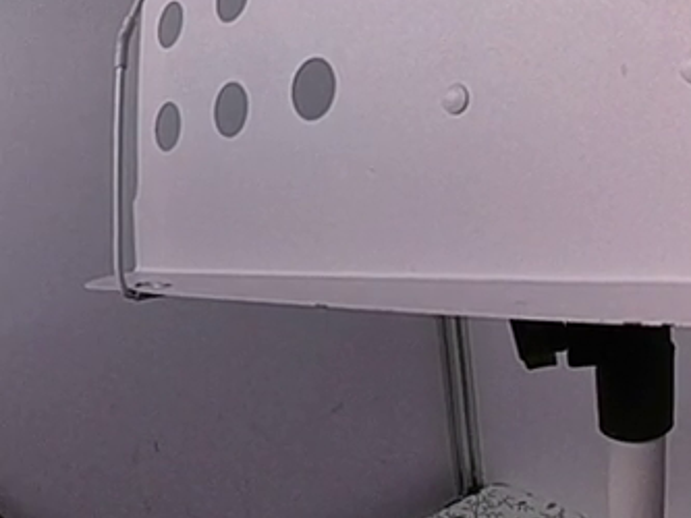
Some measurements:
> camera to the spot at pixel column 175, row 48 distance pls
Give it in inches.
10.7
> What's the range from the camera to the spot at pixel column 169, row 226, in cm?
27.8
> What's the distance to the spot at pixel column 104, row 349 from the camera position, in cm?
75.5
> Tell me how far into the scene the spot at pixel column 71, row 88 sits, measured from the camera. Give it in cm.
71.4
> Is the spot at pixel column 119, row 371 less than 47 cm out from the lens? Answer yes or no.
no
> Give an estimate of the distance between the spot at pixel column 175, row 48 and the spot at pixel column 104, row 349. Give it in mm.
554
